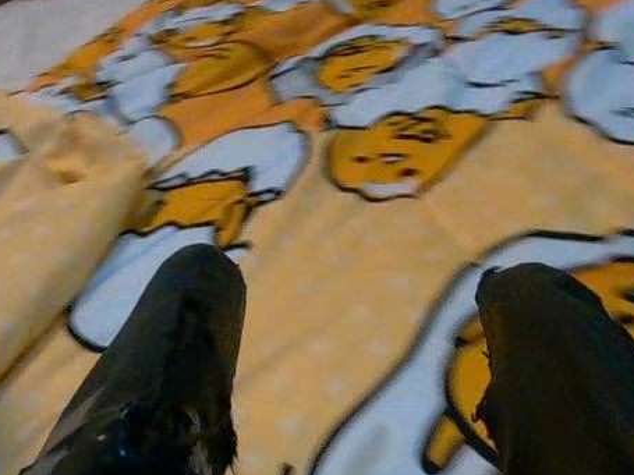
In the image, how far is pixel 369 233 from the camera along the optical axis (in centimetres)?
36.3

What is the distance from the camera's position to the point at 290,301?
0.335 meters

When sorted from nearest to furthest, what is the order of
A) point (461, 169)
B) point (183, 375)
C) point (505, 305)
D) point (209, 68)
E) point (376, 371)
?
point (183, 375)
point (505, 305)
point (376, 371)
point (461, 169)
point (209, 68)

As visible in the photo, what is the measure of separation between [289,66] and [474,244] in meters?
0.375

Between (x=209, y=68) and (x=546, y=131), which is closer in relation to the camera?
(x=546, y=131)

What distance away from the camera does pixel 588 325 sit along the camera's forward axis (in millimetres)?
76

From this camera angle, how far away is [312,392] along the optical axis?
0.932ft

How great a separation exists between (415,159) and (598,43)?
8.47 inches

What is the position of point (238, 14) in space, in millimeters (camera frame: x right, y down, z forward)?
(-114, -324, 811)

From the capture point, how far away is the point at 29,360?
1.167 ft

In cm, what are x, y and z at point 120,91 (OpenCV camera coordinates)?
(-22.9, -17.0, 65.1)

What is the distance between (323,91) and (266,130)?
84mm

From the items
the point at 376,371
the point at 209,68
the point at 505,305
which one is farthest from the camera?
the point at 209,68

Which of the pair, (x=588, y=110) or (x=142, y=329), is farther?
(x=588, y=110)

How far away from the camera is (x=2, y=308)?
35.3 centimetres

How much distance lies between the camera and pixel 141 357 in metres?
0.067

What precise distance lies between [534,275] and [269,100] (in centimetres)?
50.2

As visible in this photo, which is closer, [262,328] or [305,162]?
[262,328]

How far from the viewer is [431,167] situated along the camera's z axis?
1.319 feet

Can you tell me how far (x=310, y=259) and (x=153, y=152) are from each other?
246 mm

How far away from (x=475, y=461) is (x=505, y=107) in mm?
291

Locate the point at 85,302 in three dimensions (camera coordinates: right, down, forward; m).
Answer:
(-0.158, 0.044, 0.384)

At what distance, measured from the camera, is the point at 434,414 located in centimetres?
25.8
